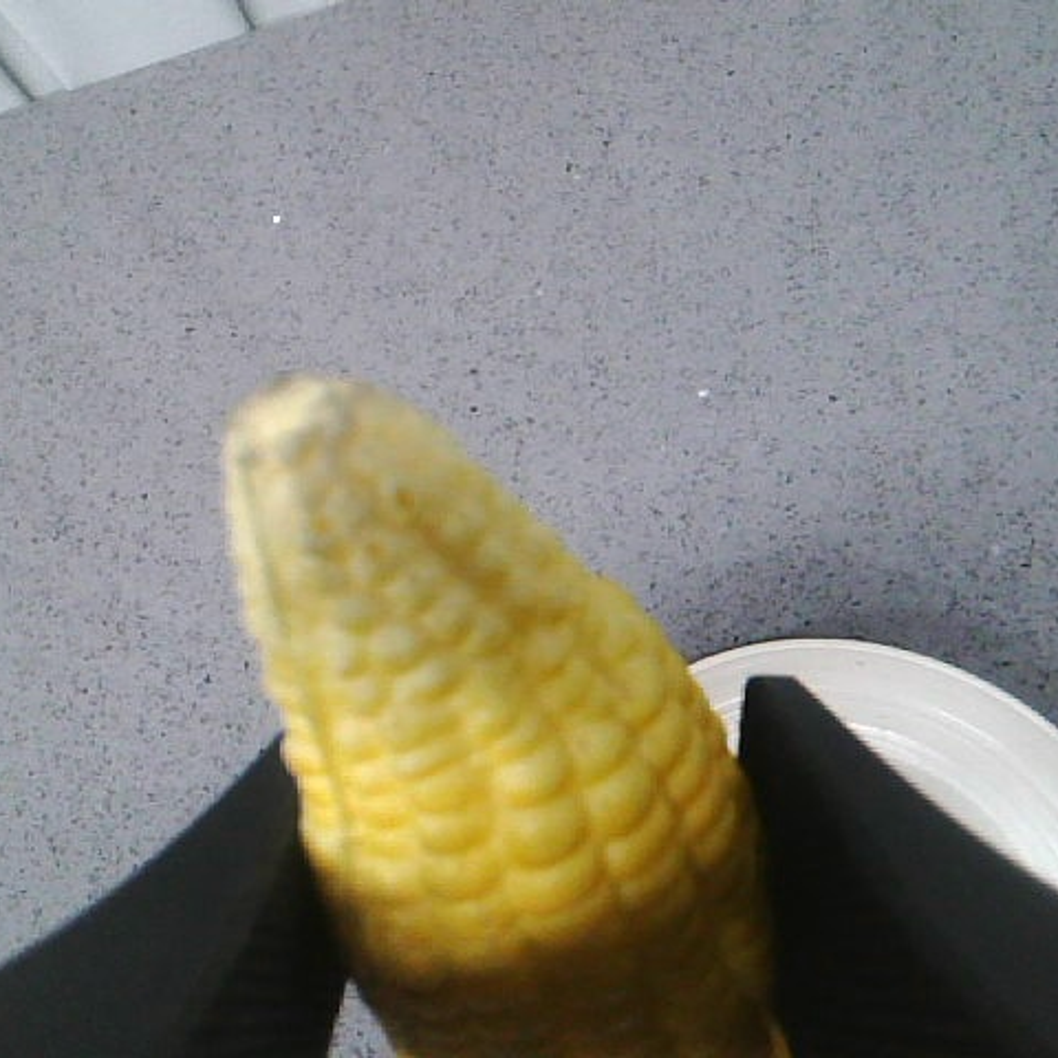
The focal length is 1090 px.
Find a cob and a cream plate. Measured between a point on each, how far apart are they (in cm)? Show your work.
Cob: at (532, 838), depth ~ 8.7 cm
Cream plate: at (966, 743), depth ~ 34.5 cm
Difference in the image plane ~ 14.4 cm
Depth difference = 34.5 - 8.7 = 25.8 cm
Total distance = sqrt(difference in the image plane**2 + depth difference**2) = sqrt(14.4**2 + 25.8**2) = 29.5 cm
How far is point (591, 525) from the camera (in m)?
0.416
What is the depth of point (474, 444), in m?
0.439
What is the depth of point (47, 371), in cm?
49.5
